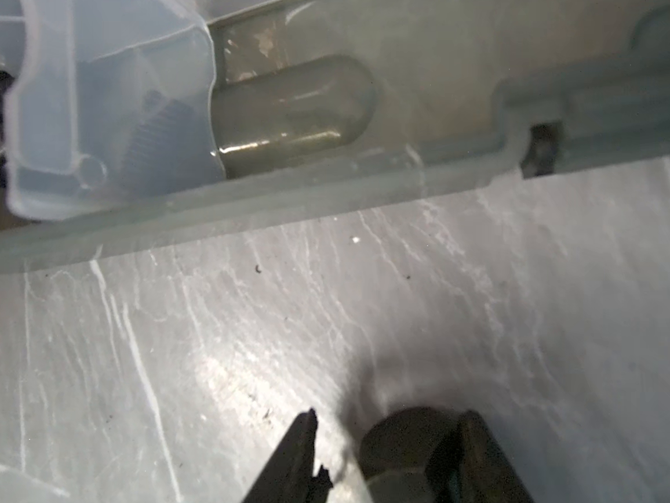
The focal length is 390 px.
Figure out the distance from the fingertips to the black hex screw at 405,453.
about 9 millimeters
